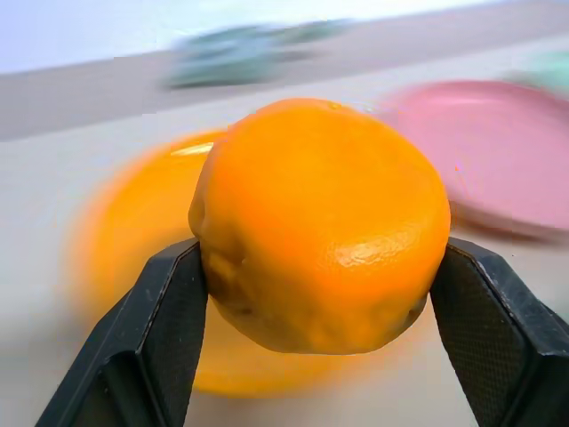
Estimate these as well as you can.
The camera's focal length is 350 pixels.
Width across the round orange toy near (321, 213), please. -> 2.3 inches
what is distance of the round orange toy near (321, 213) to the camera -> 2.9 inches
